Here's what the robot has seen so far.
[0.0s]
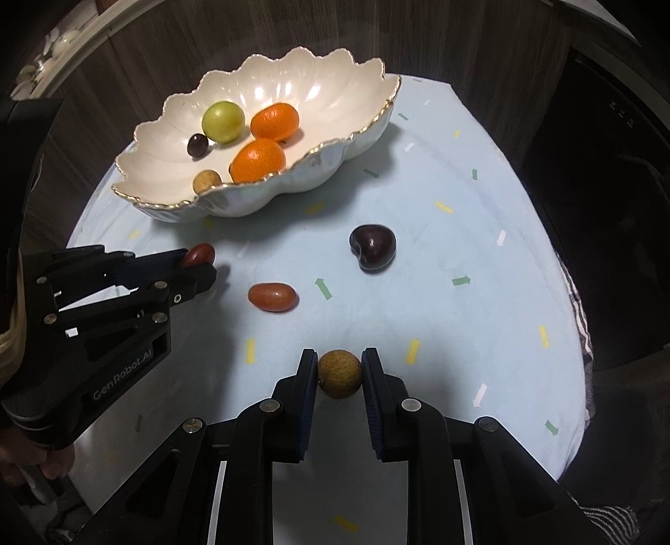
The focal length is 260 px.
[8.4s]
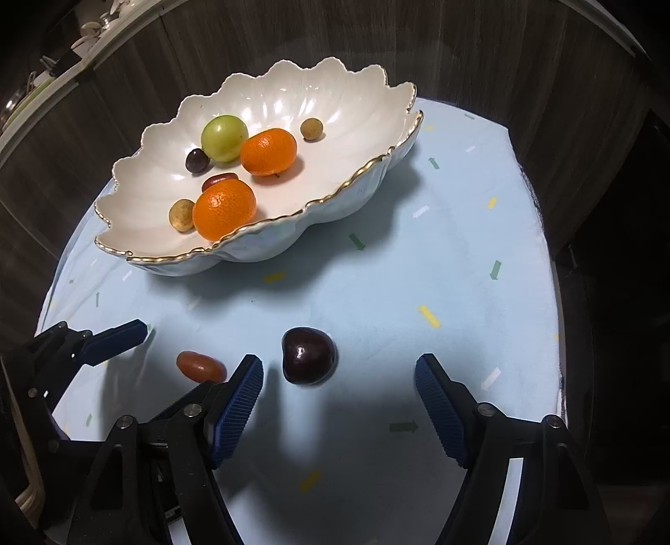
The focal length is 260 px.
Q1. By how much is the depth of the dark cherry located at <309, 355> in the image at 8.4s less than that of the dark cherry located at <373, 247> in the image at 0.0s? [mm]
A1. 34 mm.

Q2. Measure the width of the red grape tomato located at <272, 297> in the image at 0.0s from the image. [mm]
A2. About 19 mm.

